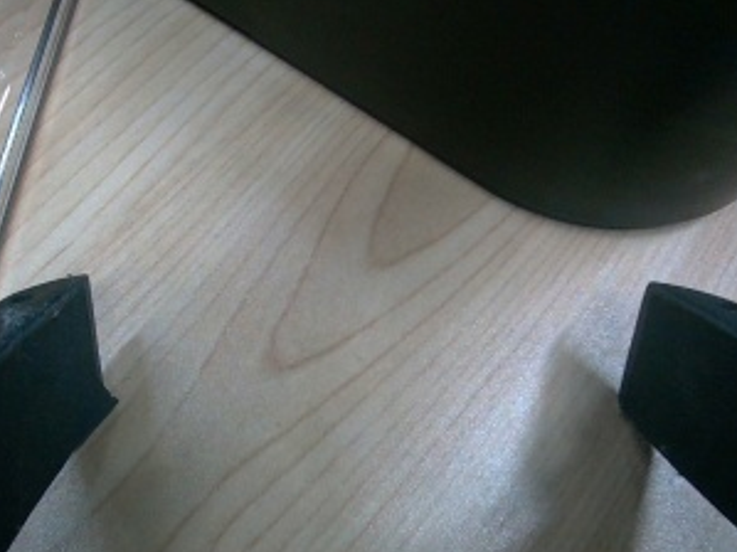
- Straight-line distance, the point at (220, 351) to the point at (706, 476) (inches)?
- roughly 3.0 inches
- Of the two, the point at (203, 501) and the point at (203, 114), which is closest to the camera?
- The point at (203, 501) is the nearer one.
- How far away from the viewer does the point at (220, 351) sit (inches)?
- Approximately 3.8 inches.
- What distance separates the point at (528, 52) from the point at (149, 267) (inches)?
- My estimate is 3.0 inches.
